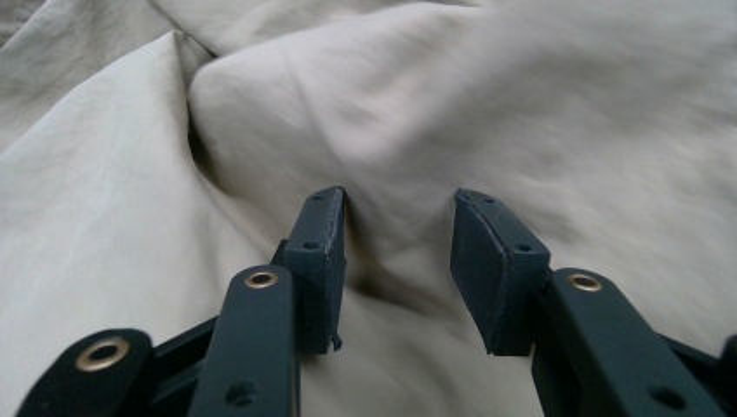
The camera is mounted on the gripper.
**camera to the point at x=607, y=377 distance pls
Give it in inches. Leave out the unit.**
2.0

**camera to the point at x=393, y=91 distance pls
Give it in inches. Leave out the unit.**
5.5

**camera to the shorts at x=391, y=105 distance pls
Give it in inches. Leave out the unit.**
5.4

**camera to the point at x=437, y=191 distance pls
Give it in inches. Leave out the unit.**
5.0

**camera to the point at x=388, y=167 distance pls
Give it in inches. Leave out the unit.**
5.0

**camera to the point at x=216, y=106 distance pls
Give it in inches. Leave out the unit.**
6.4

